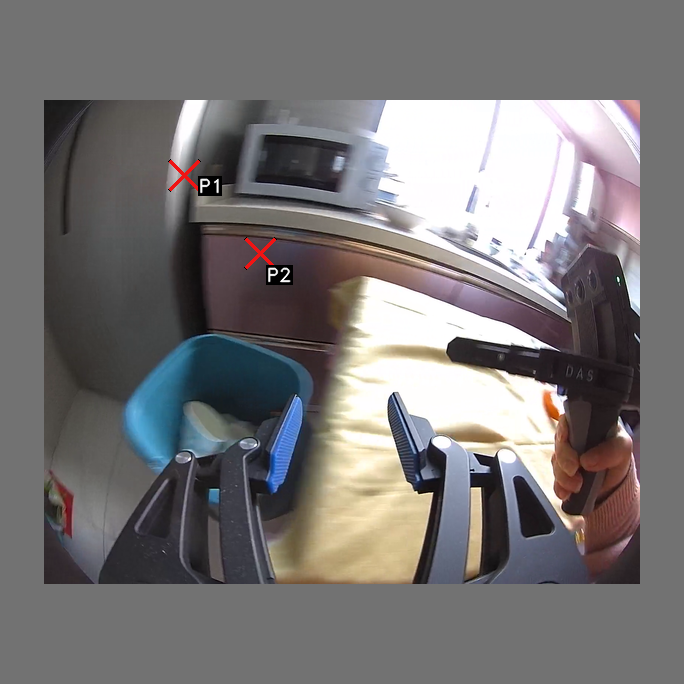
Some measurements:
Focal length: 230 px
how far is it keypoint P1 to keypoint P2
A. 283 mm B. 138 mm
A
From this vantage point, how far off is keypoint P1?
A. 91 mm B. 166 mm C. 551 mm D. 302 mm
D
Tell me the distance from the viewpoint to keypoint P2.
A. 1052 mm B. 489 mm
B
